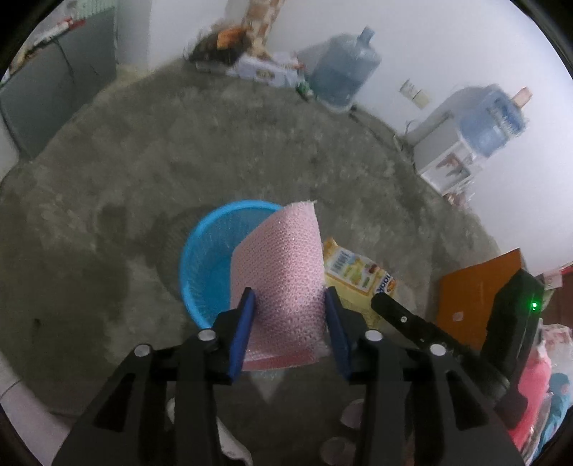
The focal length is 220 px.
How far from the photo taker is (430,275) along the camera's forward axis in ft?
2.71

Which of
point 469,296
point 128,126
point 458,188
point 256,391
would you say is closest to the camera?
point 256,391

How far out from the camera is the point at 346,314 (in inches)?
3.74

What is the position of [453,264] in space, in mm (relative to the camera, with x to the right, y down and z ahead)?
(894, 124, 933)

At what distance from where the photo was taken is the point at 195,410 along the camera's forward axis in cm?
4.3

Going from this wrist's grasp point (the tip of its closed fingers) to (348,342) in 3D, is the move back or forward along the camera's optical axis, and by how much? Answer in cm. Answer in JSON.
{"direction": "back", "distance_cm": 5.5}

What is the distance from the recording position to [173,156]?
589mm

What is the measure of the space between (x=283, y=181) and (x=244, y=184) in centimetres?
13.2

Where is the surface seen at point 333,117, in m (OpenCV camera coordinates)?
(0.231, -0.603, 0.939)

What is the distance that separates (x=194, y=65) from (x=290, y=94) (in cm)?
51.9

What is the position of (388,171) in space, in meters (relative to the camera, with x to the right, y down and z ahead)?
(0.486, -0.331, 0.942)

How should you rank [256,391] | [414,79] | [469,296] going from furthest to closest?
[414,79] > [469,296] > [256,391]

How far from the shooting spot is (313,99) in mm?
933

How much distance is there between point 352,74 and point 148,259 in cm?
110.0

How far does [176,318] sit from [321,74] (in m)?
1.17

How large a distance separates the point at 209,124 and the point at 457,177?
50.13 inches

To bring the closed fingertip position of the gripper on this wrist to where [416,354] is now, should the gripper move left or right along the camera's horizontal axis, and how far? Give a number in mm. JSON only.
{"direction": "right", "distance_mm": 50}

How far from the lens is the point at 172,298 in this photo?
47.4cm

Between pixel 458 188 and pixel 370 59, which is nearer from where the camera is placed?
pixel 370 59

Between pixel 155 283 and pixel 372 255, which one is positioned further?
pixel 372 255

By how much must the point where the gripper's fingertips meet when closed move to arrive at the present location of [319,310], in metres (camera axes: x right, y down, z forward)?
(0.019, 0.004, -0.012)

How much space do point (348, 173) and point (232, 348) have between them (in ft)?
2.81

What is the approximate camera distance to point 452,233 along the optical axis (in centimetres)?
102.4

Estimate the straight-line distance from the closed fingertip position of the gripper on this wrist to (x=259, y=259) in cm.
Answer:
3.4

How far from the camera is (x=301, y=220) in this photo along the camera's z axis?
147 mm

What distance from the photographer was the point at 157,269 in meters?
0.48

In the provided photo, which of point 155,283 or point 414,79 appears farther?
point 414,79
